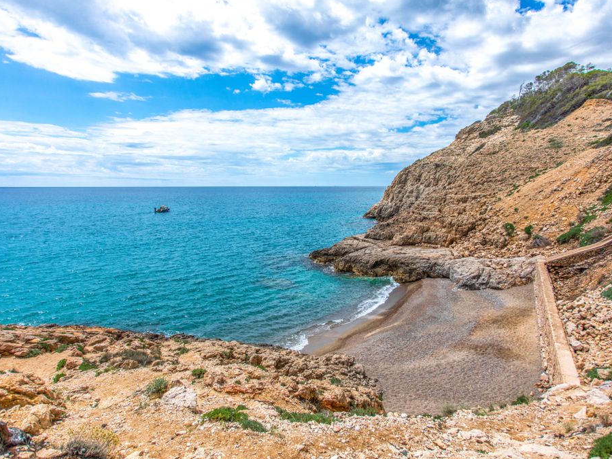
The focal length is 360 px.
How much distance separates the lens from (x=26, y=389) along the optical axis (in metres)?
10.4

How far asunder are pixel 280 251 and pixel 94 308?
24695 mm

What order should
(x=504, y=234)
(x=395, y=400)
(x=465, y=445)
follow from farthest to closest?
1. (x=504, y=234)
2. (x=395, y=400)
3. (x=465, y=445)

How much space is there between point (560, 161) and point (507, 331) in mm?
31165

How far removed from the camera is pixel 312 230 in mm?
70284

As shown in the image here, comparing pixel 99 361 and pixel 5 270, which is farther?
pixel 5 270

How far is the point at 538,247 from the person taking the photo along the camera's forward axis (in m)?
27.0

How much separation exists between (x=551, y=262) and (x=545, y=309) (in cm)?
729

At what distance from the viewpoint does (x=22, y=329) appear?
21768mm

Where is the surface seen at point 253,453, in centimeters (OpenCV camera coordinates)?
(-109, 486, 765)

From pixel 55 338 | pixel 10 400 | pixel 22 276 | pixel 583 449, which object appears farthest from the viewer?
pixel 22 276

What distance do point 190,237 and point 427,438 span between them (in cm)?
5910

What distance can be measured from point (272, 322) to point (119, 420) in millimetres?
17370

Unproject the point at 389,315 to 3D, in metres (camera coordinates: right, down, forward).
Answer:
(6.35, 6.48, 25.95)

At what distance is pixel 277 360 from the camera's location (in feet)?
50.9

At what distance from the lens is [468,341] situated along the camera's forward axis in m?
18.6

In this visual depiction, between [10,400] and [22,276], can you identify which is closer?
[10,400]

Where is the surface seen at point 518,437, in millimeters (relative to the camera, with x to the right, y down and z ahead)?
(5185, 5070, 8090)

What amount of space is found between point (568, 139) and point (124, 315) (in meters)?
53.4

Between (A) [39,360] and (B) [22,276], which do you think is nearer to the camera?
(A) [39,360]

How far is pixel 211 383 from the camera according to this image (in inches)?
460

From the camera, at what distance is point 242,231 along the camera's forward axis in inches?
2738

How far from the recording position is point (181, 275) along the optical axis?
38512mm
